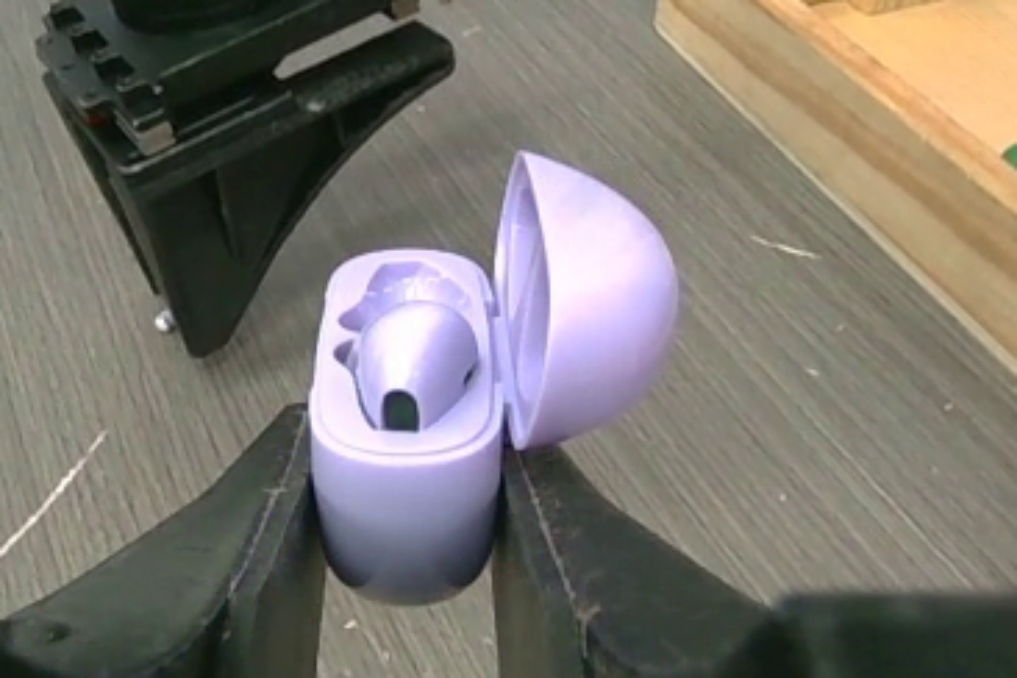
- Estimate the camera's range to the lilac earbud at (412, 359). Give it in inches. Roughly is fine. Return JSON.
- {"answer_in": 4}
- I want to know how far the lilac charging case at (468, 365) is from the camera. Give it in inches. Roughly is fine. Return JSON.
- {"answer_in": 5}
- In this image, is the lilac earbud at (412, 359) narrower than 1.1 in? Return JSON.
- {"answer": true}
